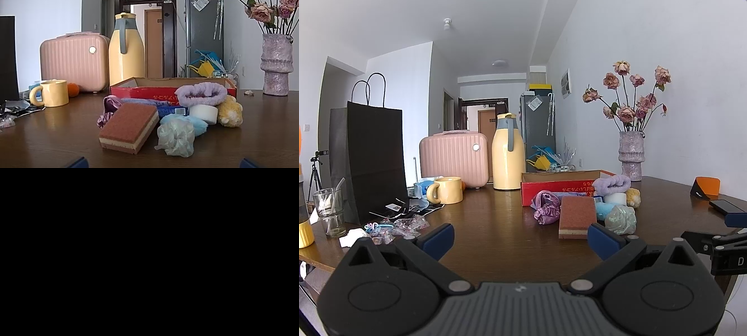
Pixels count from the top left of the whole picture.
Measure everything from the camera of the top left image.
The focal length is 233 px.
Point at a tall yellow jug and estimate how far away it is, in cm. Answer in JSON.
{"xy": [126, 54], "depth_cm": 81.5}
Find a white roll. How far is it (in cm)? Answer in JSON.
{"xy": [203, 113], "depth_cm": 45.8}
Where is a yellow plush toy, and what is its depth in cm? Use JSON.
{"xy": [230, 114], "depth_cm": 46.3}
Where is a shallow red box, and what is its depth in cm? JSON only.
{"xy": [146, 91], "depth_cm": 58.7}
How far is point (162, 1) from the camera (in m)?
4.794
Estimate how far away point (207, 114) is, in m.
0.457
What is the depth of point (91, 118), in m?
0.568
